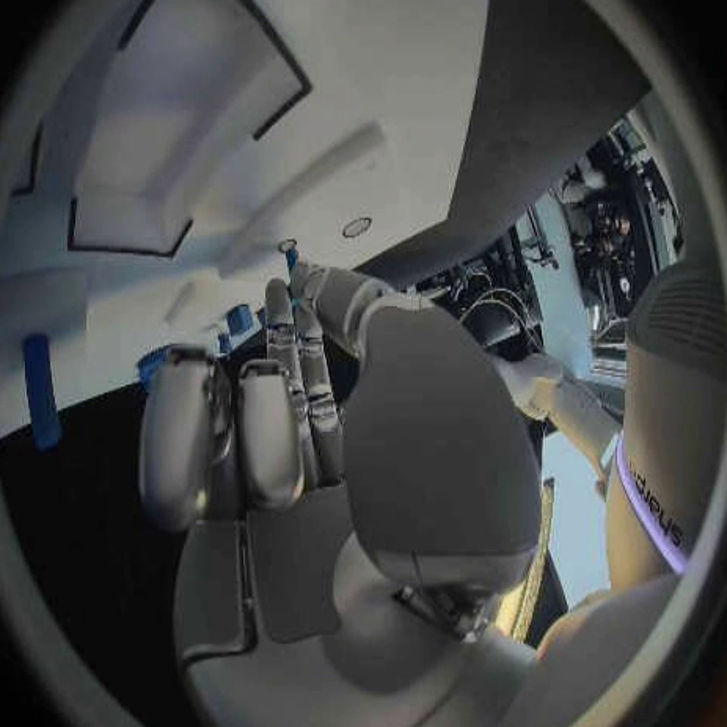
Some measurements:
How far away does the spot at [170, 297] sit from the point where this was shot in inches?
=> 4 inches
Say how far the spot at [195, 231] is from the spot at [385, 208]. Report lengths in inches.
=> 5 inches
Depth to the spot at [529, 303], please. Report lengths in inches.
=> 20 inches
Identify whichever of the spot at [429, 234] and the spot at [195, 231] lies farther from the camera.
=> The spot at [429, 234]
